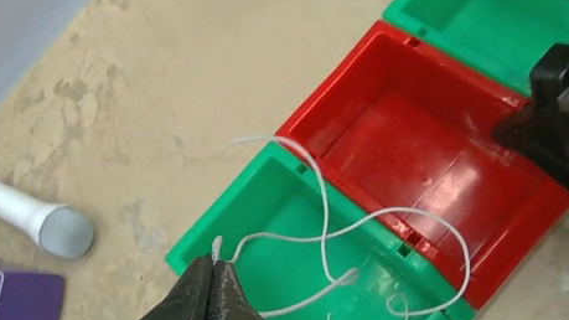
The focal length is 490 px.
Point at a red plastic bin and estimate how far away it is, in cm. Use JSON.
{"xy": [396, 127], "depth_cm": 40.2}
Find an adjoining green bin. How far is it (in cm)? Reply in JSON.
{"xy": [274, 197], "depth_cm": 38.7}
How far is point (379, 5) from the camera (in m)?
0.449
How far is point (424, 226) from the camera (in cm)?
37.3
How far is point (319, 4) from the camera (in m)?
0.471
